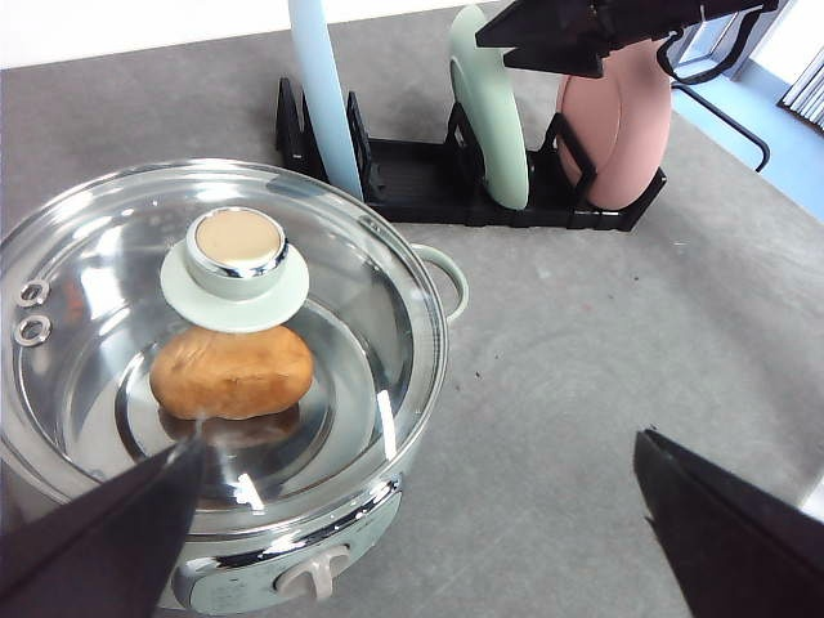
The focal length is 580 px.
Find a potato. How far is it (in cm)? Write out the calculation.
Position in the image: (207, 374)
Edges: (151, 374), (312, 371)
Size in the image = √((312 - 151)² + (374 - 371)²) = 161 px
True size ≈ 9.2 cm
Distance from the camera = focal length · true size / size in the image = 580 · 9.2 / 161 = 33.1 cm
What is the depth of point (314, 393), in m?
0.421
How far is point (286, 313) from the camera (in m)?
0.291
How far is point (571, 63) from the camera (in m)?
0.490
